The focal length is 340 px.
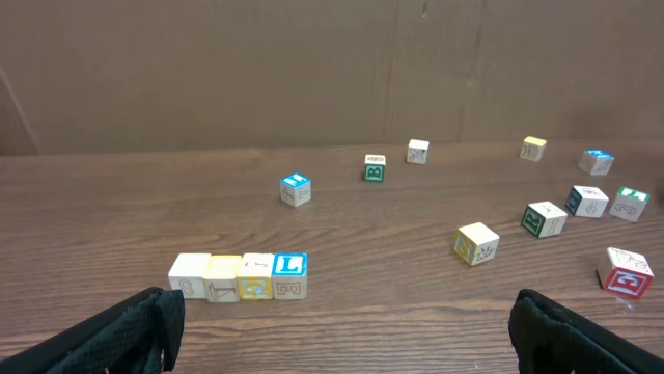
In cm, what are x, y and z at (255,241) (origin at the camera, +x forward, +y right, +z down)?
(38.0, -8.7, 6.0)

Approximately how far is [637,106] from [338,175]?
0.583 meters

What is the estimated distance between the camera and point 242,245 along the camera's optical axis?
37.4cm

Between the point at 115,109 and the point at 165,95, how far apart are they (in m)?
0.091

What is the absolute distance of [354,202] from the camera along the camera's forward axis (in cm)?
45.3

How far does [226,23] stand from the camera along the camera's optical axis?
50.3 cm

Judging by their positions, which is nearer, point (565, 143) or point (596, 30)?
point (596, 30)

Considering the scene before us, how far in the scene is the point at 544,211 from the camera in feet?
1.242

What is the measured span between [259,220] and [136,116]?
333mm

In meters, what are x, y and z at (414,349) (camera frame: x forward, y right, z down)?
(0.266, 0.064, 0.128)

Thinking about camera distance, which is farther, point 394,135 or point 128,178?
point 394,135

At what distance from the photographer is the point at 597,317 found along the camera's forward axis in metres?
0.292

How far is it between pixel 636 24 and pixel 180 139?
791 millimetres

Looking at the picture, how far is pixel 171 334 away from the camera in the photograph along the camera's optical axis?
0.092 m

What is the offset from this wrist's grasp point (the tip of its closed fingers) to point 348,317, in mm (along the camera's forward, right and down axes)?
(197, 14, 78)

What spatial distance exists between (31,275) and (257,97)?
37.8 cm

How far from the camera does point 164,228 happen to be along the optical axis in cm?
40.2

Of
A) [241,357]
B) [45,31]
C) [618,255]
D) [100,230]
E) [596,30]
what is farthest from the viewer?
[596,30]

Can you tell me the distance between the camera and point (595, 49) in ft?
1.836

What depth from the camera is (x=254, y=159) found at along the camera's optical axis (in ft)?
1.873

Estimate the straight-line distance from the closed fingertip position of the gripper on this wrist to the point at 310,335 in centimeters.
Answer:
20.2

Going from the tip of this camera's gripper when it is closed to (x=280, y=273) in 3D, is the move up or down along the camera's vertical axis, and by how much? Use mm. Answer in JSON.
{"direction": "down", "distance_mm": 41}

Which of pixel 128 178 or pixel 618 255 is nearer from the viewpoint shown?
pixel 618 255

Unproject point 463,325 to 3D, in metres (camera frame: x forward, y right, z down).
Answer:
(0.285, 0.111, 0.117)

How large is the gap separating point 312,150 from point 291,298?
33.9 cm

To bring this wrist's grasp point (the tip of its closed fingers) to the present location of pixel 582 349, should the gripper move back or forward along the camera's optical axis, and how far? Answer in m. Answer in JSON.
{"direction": "back", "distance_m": 0.029}

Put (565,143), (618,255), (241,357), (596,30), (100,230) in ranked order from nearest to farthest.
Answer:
(241,357) → (618,255) → (100,230) → (596,30) → (565,143)
